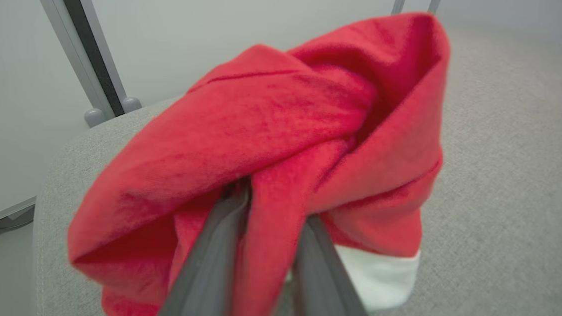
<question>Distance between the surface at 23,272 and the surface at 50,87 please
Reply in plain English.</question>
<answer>My estimate is 405 millimetres.</answer>
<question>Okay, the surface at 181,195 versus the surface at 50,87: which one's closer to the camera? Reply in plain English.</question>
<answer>It's the surface at 181,195.</answer>
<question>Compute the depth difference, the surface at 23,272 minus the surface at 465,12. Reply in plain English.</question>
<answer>About -431 millimetres.</answer>
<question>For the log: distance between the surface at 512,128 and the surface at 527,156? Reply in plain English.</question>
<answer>They're about 50 millimetres apart.</answer>
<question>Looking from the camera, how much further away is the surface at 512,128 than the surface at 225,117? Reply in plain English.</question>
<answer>The surface at 512,128 is 222 millimetres farther back.</answer>
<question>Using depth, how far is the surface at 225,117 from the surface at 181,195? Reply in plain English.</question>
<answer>About 28 millimetres.</answer>
